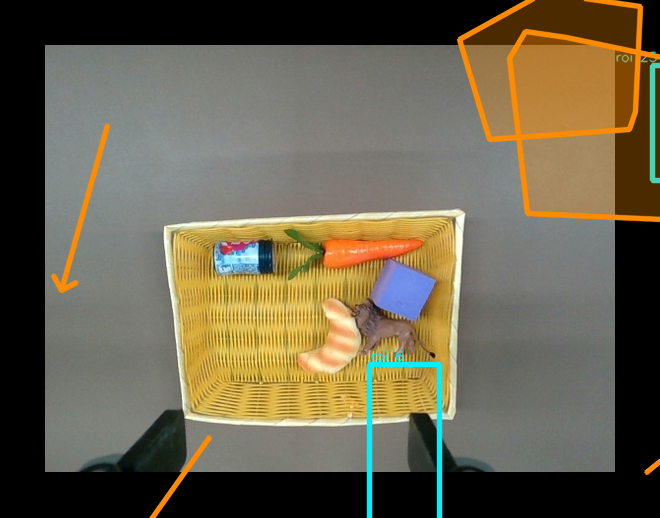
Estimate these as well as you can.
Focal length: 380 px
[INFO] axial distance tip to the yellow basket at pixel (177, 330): 0.361 metres
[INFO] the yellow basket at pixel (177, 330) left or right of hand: left
